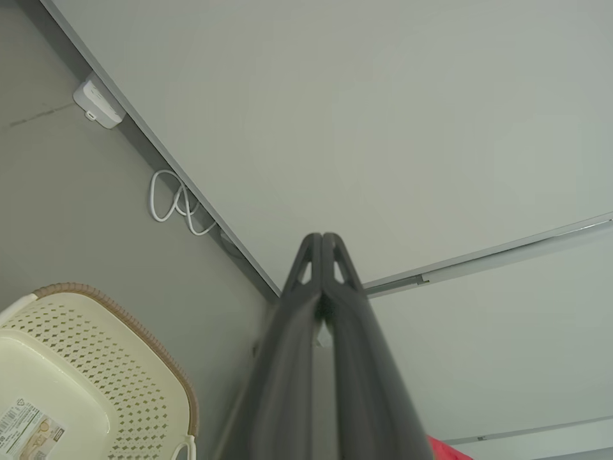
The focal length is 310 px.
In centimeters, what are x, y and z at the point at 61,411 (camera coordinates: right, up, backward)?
(-34.1, -25.4, -44.9)

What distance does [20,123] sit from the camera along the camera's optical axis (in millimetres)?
531

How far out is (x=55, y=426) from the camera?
1.436 ft

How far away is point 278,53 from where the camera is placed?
571 millimetres

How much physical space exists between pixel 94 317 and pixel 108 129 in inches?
17.96

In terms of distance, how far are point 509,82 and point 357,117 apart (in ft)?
0.981

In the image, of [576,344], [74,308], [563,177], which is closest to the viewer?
[74,308]

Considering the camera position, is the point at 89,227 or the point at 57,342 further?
the point at 89,227

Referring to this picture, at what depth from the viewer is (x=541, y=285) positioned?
85.8 centimetres

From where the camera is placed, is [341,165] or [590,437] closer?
[341,165]

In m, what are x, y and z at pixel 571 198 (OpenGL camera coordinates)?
(0.637, 0.075, -0.685)

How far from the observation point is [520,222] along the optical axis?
0.739 meters

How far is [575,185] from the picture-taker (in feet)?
2.178

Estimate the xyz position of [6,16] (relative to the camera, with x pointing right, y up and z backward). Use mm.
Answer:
(-546, 387, -555)

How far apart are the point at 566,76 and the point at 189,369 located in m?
0.957

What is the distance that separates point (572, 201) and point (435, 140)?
15.41 inches

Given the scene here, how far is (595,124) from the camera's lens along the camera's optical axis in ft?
1.900

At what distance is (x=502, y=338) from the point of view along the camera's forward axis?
1018 millimetres

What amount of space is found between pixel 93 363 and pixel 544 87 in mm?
908

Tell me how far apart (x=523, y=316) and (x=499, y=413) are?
70.9 cm

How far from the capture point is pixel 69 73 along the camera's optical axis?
642mm

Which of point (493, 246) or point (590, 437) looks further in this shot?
point (590, 437)

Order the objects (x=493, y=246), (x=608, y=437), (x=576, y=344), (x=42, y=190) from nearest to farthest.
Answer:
(x=42, y=190) → (x=493, y=246) → (x=576, y=344) → (x=608, y=437)
